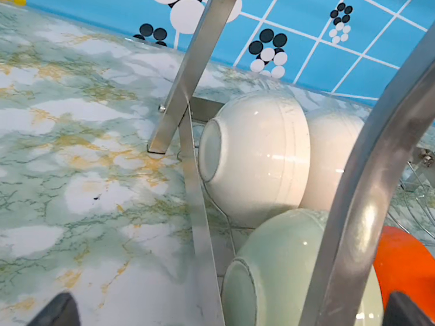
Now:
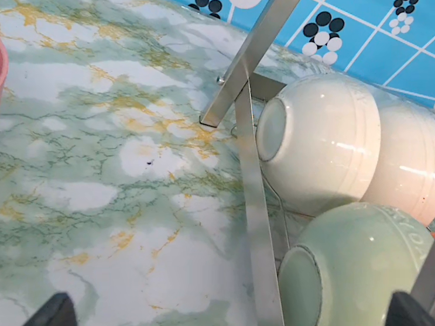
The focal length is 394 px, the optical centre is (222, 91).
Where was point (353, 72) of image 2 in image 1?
[301, 84]
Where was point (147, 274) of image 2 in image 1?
[97, 310]
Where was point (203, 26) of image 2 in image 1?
[148, 55]
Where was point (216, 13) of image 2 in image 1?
[162, 41]
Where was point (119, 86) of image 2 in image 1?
[62, 125]
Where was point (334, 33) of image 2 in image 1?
[278, 48]
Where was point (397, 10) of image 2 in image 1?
[334, 20]
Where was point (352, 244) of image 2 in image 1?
[283, 252]
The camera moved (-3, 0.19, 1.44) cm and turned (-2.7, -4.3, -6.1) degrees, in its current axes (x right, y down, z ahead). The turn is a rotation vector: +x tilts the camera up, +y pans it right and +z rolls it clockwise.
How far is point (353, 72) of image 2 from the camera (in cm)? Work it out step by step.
In image 1: (301, 84)
Lens distortion: small
Without the rotation = (301, 84) rotated by (2.7, 4.3, 6.1) degrees = (334, 75)
Parallax in x = 334 - 353 = -19 px
Pixels from centre = 334 - 222 = 112 px
Depth = (focal length · move right - pixels from centre · move ahead) / parallax = (394 · (-3) - 112 · 1.44) / (-19) = (-1182 - 161.28) / (-19) = -1343.28 / (-19) = 70.7 cm
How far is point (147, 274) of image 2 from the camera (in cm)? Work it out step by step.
In image 1: (97, 310)
Lens distortion: small, but non-square pixels can throw off triangulation
Depth by eye ≈ 28.9 cm
